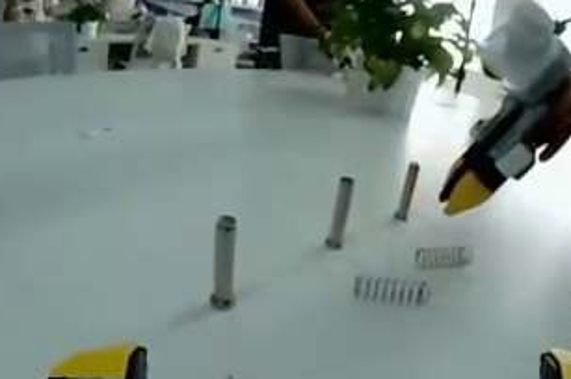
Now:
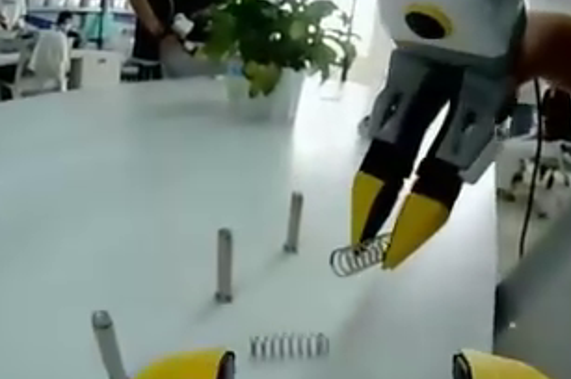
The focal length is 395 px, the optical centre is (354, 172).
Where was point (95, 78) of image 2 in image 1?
[211, 64]
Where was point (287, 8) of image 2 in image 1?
[409, 8]
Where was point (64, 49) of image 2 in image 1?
[181, 34]
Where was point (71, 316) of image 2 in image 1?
[182, 241]
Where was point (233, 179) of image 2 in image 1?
[349, 156]
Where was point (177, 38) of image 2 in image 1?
[298, 31]
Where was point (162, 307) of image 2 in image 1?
[274, 245]
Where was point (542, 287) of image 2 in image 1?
out of view
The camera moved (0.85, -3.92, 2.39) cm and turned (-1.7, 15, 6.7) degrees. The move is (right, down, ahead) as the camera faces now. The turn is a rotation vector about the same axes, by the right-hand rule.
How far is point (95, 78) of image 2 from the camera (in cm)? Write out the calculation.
Match in image 1: (211, 64)
Lens distortion: too large to triangulate
Estimated depth ≈ 240.4 cm
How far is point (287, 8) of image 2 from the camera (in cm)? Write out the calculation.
Match in image 1: (409, 8)
Lens distortion: too large to triangulate
Estimated depth ≈ 79.6 cm
